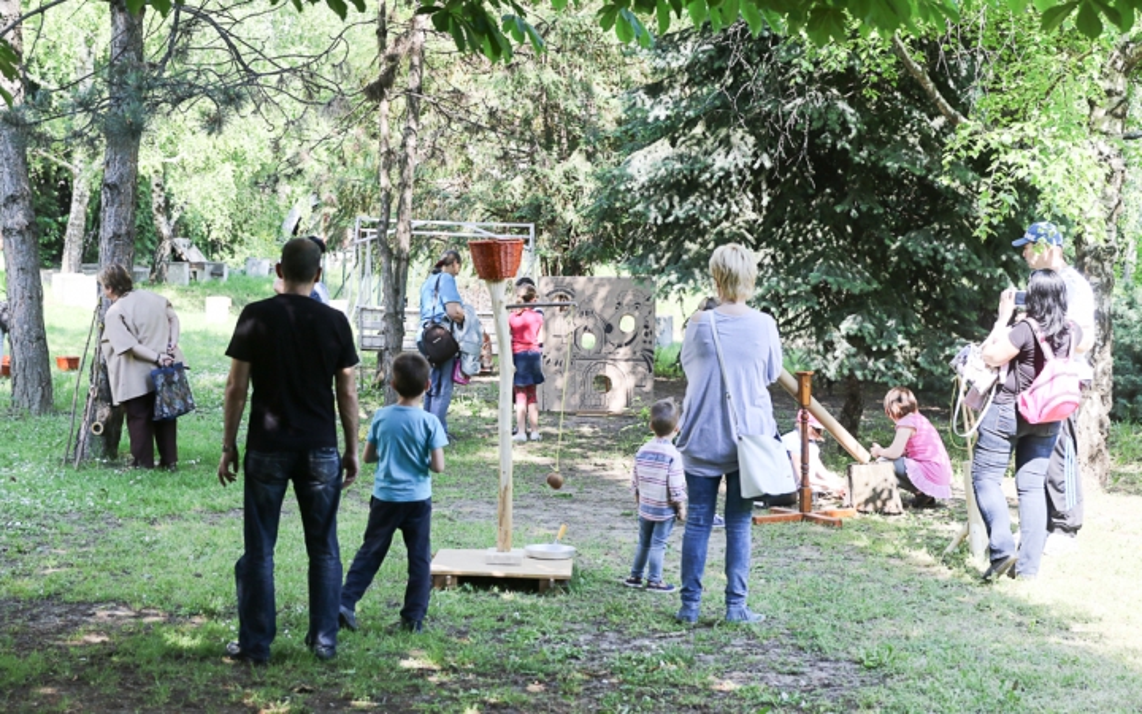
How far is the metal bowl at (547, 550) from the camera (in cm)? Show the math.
Edges: (524, 551), (576, 551)
True size ≈ 29.8 cm
Apparent size = 576 - 524 = 52 px
Focal length ≈ 1190 px
Depth = focal length * true size / apparent size = 1190 * 29.8 / 52 = 682.0 cm
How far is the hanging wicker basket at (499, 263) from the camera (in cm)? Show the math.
Edges: (467, 244), (524, 244)
True size ≈ 29.9 cm
Apparent size = 524 - 467 = 57 px
Depth = focal length * true size / apparent size = 1190 * 29.9 / 57 = 624.2 cm
